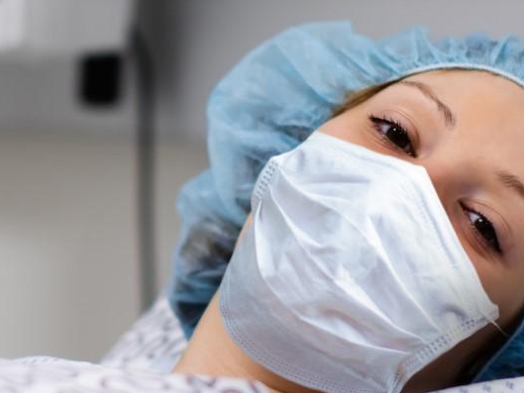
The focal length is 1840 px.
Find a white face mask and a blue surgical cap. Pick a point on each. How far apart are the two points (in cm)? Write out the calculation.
White face mask: pixel (348, 273), depth ≈ 88.1 cm
Blue surgical cap: pixel (360, 61), depth ≈ 100.0 cm
Difference in the image plane ≈ 11.2 cm
Depth difference = 100.0 - 88.1 = 11.9 cm
Total distance = sqrt(difference in the image plane^2 + depth difference^2) = sqrt(11.2^2 + 11.9^2) = 16.3 cm
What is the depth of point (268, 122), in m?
1.01
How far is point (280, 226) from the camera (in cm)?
90.6
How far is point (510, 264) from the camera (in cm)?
92.6
